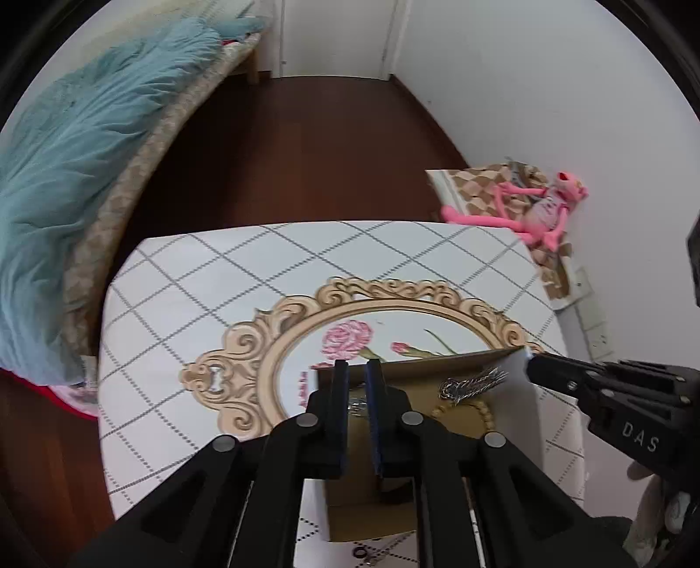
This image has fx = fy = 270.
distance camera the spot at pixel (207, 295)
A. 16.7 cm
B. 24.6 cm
B
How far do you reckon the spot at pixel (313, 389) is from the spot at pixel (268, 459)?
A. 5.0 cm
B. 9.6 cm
B
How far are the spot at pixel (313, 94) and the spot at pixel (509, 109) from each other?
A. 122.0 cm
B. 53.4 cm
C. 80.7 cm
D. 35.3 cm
A
